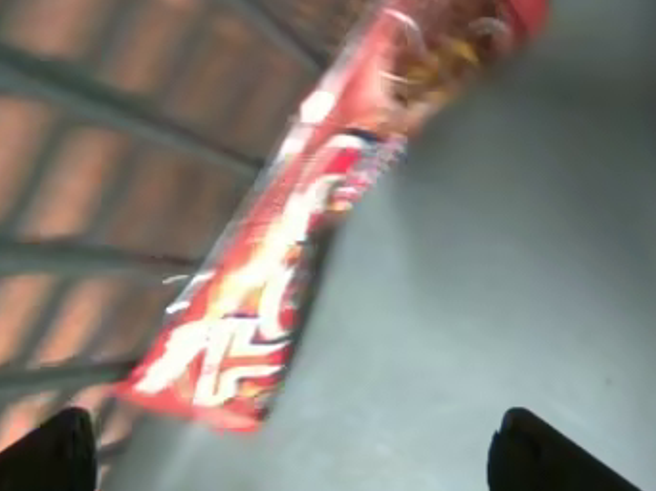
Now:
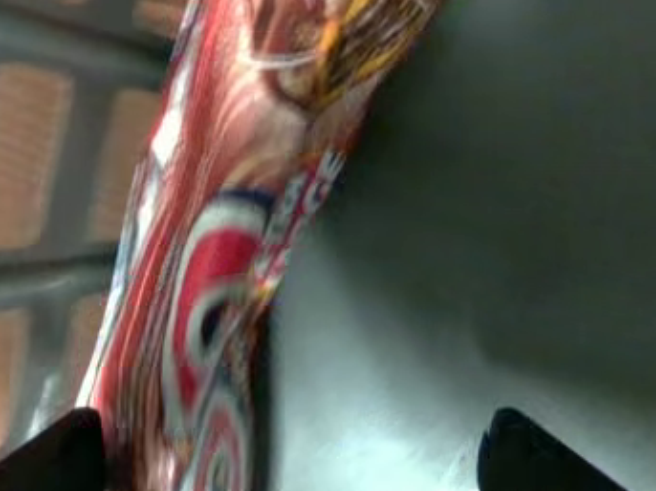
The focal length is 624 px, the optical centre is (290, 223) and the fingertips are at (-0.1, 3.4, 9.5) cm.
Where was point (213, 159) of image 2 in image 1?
[347, 114]
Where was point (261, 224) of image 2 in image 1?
[365, 150]
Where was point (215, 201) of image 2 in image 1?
[343, 133]
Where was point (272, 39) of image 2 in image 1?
[396, 67]
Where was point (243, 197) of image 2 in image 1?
[358, 135]
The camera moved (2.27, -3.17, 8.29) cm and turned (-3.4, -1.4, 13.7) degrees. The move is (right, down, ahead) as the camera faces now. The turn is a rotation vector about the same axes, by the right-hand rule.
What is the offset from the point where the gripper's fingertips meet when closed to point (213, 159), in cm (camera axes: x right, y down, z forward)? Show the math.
Match in image 1: (347, 114)
Lens distortion: small
Corrected for the turn = (347, 114) rotated by (3.4, 1.4, -13.7) degrees = (331, 63)
Disparity in x = 331 - 213 = 118 px
Pixels from centre = 331 - 290 = 41 px
Depth = (focal length · move right - pixels from centre · move ahead) / disparity = (624 · 2.27 - 41 · 8.29) / 118 = (1416.48 - 339.89) / 118 = 1076.59 / 118 = 9.1 cm
Right of the camera = (x - centre x) · depth / focal length = (213 - 290) · 9.1 / 624 = -1.1 cm
Down from the camera = (y - centre y) · depth / focal length = (159 - 223) · 9.1 / 624 = -0.9 cm
Offset = (right, down, depth) - fingertips = (-1.1, -0.9, 9.1) - (-0.1, 3.4, 9.5) = (-1.0, -4.3, -0.4) cm
Between the fingers? no
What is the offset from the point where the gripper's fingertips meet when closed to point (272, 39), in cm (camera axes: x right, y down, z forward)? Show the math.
Match in image 1: (396, 67)
Lens distortion: small
Corrected for the turn = (396, 67) rotated by (3.4, 1.4, -13.7) degrees = (368, 4)
Disparity in x = 368 - 272 = 96 px
Pixels from centre = 368 - 290 = 78 px
Depth = (focal length · move right - pixels from centre · move ahead) / disparity = (624 · 2.27 - 78 · 8.29) / 96 = (1416.48 - 646.62) / 96 = 769.86 / 96 = 8.0 cm
Right of the camera = (x - centre x) · depth / focal length = (272 - 290) · 8.0 / 624 = -0.2 cm
Down from the camera = (y - centre y) · depth / focal length = (39 - 223) · 8.0 / 624 = -2.4 cm
Offset = (right, down, depth) - fingertips = (-0.2, -2.4, 8.0) - (-0.1, 3.4, 9.5) = (-0.1, -5.8, -1.5) cm
Between the fingers? no
